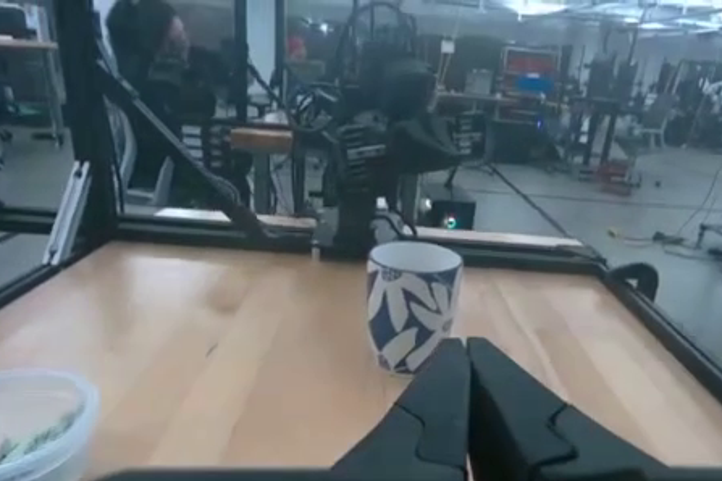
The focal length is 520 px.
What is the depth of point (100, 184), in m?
0.722
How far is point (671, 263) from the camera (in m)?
4.091
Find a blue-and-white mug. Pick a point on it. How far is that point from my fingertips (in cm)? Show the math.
Where the fingertips would meet: pixel (461, 379), depth ≈ 10.9 cm
Blue-and-white mug: pixel (420, 307), depth ≈ 44.4 cm
Ahead = object depth - fingertip depth = 44.4 - 10.9 = 33.5 cm
Right of the fingertips ≈ -0.2 cm
Down from the fingertips ≈ -0.4 cm
Total distance = √(ahead² + right² + down²) = √(33.5² + (-0.2)² + (-0.4)²) = 33.5 cm
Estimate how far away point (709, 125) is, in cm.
498.0
